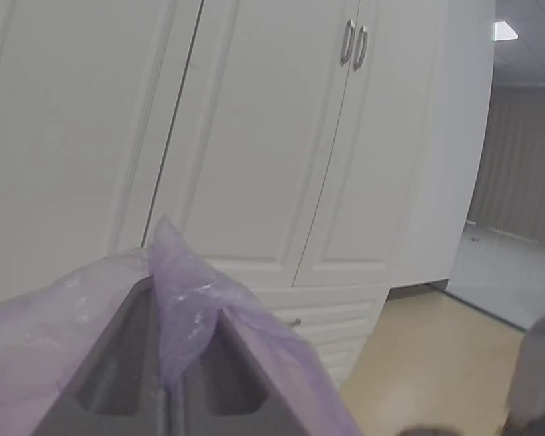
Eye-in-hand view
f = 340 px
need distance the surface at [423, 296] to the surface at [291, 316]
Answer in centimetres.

roughly 187.3 centimetres

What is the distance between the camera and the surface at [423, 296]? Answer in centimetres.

roughly 247.3 centimetres

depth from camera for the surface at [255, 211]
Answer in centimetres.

roughly 76.1 centimetres

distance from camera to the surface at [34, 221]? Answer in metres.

roughly 0.516 metres

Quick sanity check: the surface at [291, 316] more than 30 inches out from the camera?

yep

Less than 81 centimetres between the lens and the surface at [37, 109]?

yep

